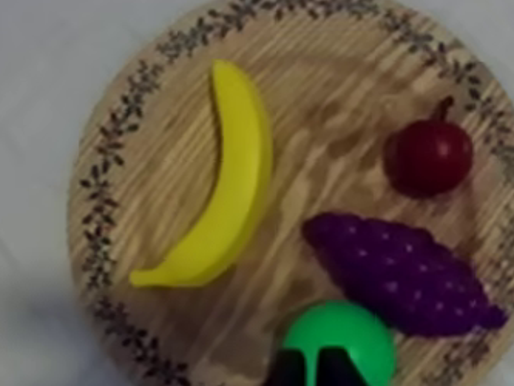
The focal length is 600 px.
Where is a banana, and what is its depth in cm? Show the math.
Pixel: (201, 255)
Opposite edges: (179, 286), (257, 88)
Size in the image = √((257 − 179)² + (286 − 88)²) = 213 px
Real size ≈ 14.1 cm
Distance = focal length × real size ÷ size in the image = 600 × 14.1 ÷ 213 = 39.7 cm
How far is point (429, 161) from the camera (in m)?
0.377
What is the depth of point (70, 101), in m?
0.405
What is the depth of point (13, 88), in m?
0.404
